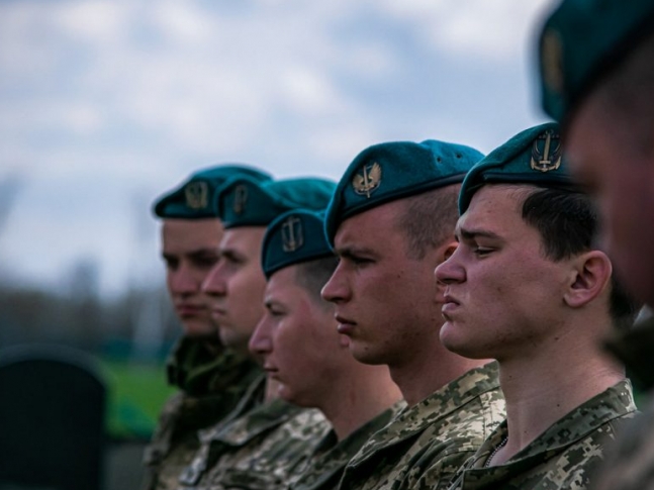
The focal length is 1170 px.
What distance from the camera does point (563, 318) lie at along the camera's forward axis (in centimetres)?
317

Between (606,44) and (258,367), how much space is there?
5.14 m

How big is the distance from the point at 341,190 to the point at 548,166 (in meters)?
1.11

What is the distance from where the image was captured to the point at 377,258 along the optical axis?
13.5 ft

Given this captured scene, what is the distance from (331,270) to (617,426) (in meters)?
2.25

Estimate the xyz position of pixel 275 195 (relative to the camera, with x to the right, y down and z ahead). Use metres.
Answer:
(-0.27, -0.25, 6.01)

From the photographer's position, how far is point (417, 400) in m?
3.98

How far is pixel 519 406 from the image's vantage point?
10.4 feet

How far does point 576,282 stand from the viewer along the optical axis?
3.21 meters

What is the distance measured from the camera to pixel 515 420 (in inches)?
125

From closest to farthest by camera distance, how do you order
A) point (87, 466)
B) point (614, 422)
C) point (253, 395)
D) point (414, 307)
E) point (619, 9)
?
1. point (619, 9)
2. point (614, 422)
3. point (414, 307)
4. point (253, 395)
5. point (87, 466)

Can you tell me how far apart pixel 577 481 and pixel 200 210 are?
14.4 ft

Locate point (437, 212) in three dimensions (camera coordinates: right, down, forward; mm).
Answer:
(390, -114, 4145)

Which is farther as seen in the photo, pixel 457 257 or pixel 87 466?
pixel 87 466

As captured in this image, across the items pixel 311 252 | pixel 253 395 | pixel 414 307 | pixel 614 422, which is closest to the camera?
pixel 614 422

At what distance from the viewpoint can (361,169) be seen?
13.9ft

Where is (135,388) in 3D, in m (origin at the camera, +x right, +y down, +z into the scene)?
(-5.21, 3.91, 31.77)

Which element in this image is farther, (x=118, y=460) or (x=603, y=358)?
(x=118, y=460)

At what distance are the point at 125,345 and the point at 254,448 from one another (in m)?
41.7

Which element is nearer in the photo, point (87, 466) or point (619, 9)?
point (619, 9)

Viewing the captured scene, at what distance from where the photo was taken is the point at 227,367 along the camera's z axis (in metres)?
6.56

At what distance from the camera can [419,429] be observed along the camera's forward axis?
12.3 feet

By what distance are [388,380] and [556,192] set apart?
1548 millimetres
